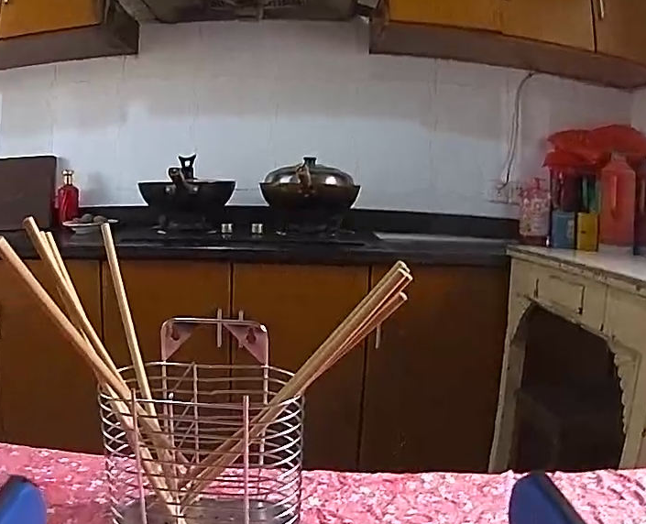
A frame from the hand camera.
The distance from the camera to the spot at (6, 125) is 1.928 meters.
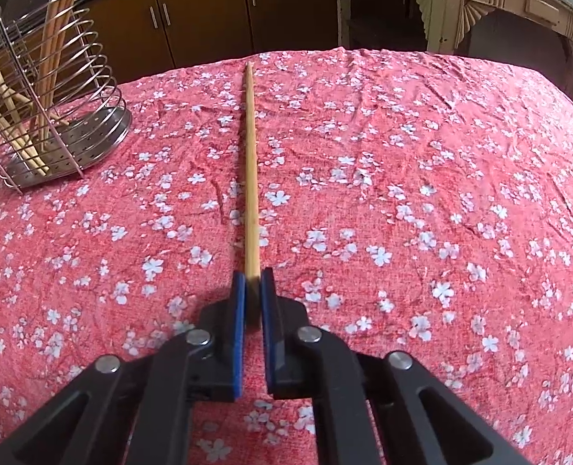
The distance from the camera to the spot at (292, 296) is 0.124 meters.
